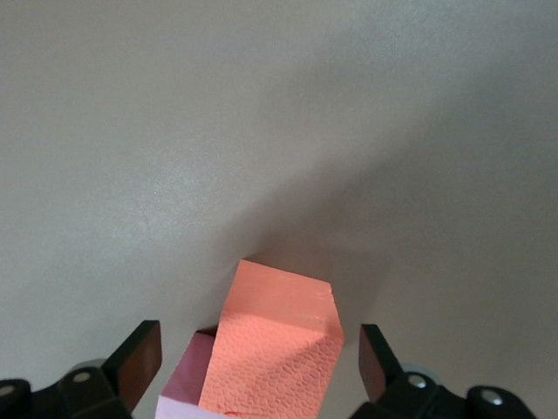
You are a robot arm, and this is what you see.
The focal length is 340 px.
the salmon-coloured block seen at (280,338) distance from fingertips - 0.4 in
